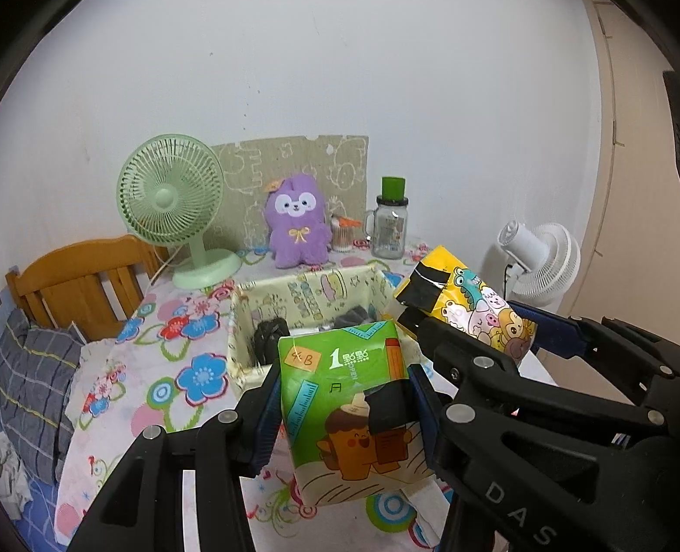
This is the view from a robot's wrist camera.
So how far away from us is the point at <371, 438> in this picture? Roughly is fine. Somewhere near 0.08 metres.
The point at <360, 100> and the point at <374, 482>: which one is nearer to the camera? Going with the point at <374, 482>.
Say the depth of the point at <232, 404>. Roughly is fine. The camera is 0.28 metres from the point at <232, 404>.
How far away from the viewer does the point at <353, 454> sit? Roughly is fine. I'd estimate 0.08 metres.
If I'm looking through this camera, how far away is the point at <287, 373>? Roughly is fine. Estimated at 0.10 metres.
